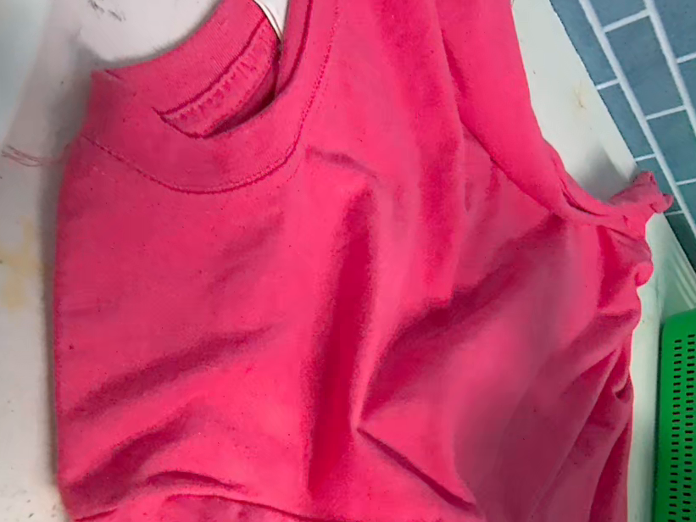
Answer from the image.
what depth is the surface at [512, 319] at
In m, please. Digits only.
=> 0.362
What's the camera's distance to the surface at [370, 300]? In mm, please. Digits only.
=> 246
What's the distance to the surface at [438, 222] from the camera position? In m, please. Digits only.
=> 0.312
